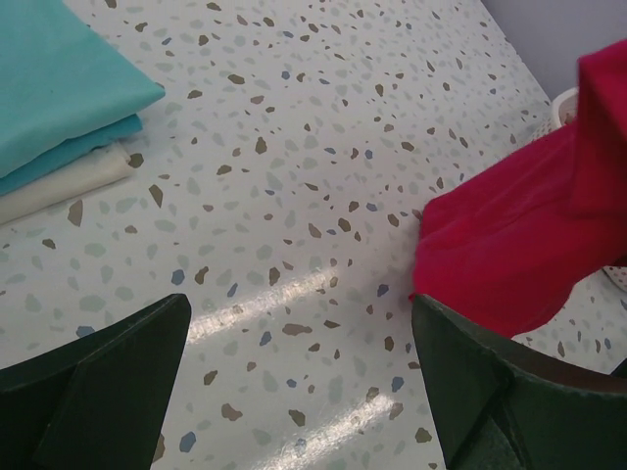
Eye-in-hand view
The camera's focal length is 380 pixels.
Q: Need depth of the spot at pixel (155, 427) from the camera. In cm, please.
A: 11.6
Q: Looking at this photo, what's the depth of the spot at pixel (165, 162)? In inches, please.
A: 16.1
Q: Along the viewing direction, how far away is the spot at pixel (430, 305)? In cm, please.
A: 12.5
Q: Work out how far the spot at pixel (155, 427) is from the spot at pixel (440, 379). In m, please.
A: 0.088
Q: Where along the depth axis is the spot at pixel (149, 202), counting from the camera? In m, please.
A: 0.386
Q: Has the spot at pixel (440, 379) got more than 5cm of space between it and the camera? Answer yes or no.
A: yes
